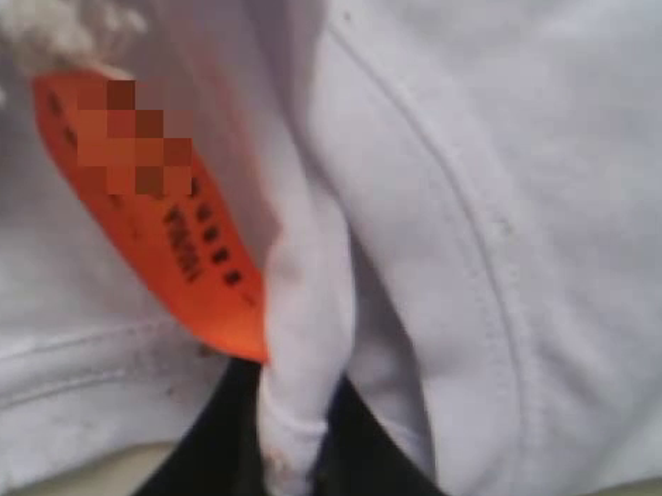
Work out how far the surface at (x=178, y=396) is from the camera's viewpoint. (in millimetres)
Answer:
130 mm
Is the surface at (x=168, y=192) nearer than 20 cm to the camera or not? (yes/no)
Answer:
yes
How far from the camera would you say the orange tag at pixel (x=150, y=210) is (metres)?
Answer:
0.103 m
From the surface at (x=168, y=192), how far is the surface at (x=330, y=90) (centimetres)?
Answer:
3.0 cm
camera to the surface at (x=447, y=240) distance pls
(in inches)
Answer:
4.7 in
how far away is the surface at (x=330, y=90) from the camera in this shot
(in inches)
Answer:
4.3 in
